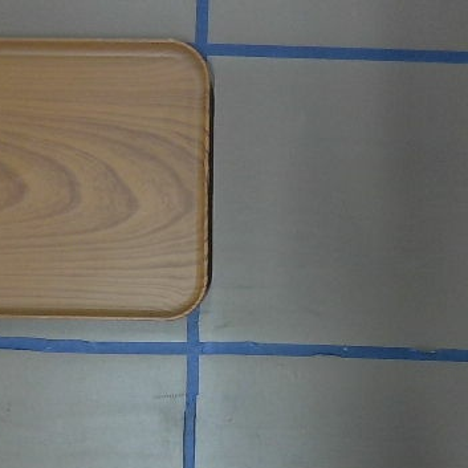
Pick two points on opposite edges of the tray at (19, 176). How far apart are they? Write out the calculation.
Real size ~ 22.3 cm
Edges: (20, 316), (23, 40)
Size in the image = sqrt((23 - 20)**2 + (316 - 40)**2) = 276 px
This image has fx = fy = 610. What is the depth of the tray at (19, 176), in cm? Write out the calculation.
Depth = focal length * real size / size in the image = 610 * 22.3 / 276 = 49.3 cm
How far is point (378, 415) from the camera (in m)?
0.500
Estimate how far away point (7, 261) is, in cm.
49.8
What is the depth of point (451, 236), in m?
0.499
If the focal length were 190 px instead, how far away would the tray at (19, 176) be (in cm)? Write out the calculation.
Depth = focal length * real size / size in the image = 190 * 22.3 / 276 = 15.4 cm
